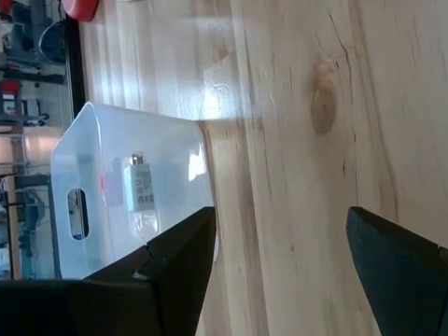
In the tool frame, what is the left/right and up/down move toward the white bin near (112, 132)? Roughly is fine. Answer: Left by 109 millimeters, up by 11 millimeters
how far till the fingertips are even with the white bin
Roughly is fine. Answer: 99 millimeters
